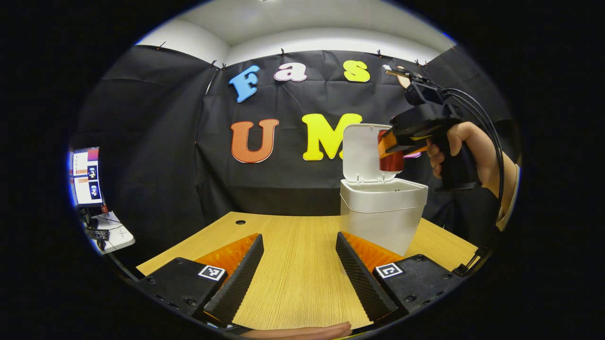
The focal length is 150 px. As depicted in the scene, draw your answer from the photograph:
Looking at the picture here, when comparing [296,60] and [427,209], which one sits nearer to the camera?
[427,209]

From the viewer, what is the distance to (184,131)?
2.117 ft

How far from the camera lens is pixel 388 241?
240 millimetres

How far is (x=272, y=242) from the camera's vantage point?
47.6cm

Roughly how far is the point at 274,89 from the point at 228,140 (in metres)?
0.430

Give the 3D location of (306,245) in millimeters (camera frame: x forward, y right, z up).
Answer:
(462, 21, -278)

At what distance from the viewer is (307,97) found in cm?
74.7

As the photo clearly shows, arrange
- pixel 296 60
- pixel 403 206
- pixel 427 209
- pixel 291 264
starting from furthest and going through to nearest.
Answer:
pixel 296 60, pixel 427 209, pixel 291 264, pixel 403 206

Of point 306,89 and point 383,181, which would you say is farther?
point 306,89

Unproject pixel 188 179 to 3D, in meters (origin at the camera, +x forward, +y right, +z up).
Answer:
(0.682, -0.635, -0.034)

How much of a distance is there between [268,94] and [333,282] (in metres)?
1.001

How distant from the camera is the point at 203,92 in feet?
2.386

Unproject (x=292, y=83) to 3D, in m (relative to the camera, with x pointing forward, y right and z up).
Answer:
(0.745, -0.047, 0.609)

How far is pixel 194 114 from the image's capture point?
0.698m

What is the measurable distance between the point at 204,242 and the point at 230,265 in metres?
0.487

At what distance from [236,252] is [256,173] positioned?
26.97 inches

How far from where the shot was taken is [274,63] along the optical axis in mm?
747

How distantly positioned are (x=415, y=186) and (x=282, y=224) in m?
0.546

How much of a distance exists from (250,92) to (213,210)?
84.4cm

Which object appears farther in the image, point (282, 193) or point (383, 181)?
point (282, 193)

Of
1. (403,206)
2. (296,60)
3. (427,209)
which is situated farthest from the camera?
(296,60)

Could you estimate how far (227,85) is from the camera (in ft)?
2.485

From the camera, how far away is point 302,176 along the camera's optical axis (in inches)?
28.93
